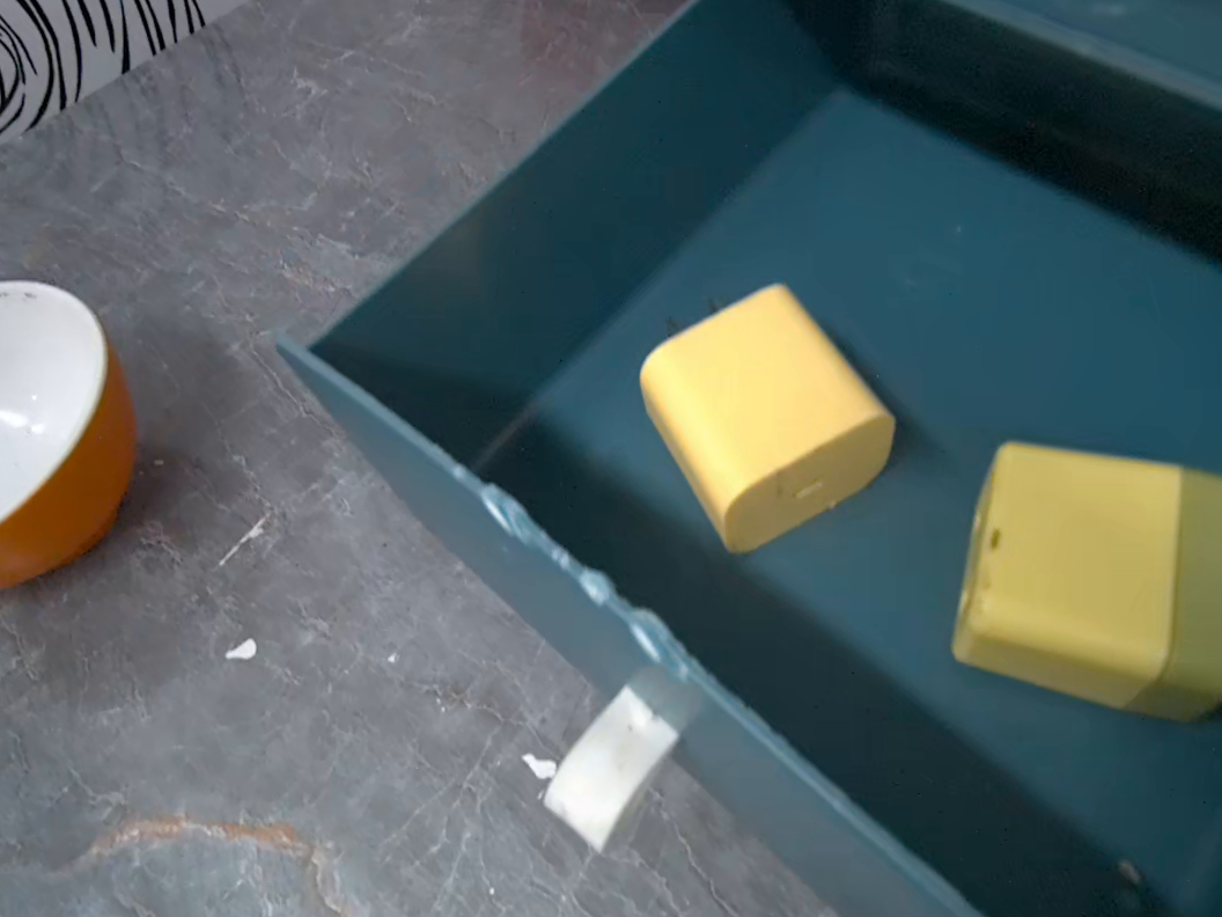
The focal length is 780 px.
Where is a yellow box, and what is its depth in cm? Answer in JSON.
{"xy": [777, 432], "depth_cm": 16.2}
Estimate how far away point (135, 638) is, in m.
0.282
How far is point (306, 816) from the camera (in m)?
0.246
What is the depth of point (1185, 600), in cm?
13.5
